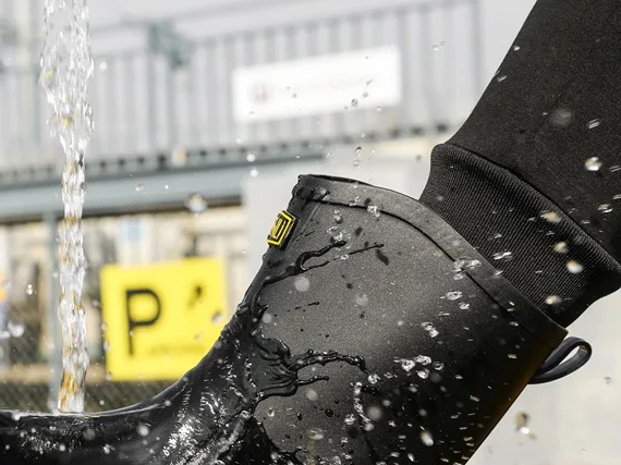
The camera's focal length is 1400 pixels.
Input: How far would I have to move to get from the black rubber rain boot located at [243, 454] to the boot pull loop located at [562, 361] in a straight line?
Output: 0.204 m
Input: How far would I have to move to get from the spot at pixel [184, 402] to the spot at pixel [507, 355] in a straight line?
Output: 0.181 m
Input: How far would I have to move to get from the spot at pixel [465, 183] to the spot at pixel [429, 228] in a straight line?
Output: 0.036 m
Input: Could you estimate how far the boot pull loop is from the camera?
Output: 0.825 m
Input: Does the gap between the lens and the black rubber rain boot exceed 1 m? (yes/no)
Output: no
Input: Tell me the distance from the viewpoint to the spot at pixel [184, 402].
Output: 0.799 m
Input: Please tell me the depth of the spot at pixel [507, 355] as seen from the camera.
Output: 0.749 m
